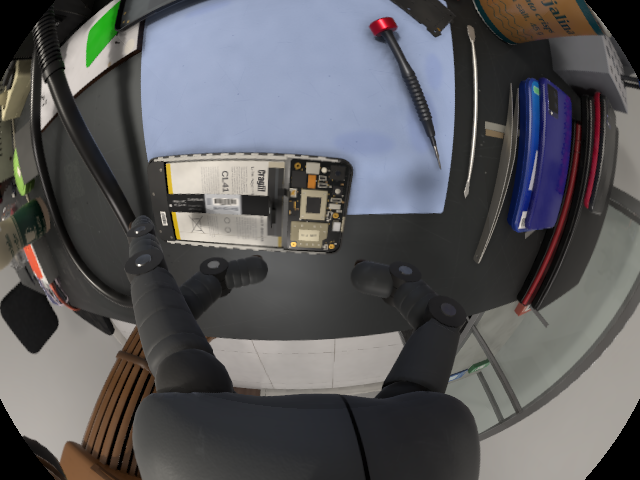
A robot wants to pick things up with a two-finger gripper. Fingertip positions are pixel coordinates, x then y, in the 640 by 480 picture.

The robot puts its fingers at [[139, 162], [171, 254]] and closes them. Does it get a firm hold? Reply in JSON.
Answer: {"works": false, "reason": "slips"}

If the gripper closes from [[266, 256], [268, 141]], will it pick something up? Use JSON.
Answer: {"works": true}

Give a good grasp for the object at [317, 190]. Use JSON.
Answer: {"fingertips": [[238, 140], [242, 254]]}

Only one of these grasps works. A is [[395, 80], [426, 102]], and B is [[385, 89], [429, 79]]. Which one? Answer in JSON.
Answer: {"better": "B", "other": "too_narrow"}

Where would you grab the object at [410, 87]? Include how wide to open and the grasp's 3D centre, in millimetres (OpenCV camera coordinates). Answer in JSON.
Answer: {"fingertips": [[395, 104], [430, 90]], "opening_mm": 32, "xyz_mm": [64, -98, 115]}

